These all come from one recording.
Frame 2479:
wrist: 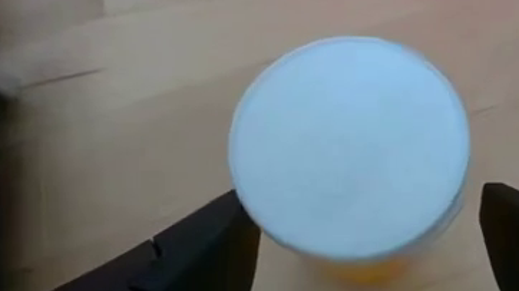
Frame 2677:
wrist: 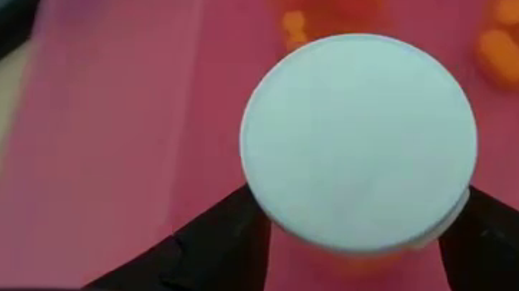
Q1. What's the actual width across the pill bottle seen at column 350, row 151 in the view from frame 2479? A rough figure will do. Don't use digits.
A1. Four centimetres

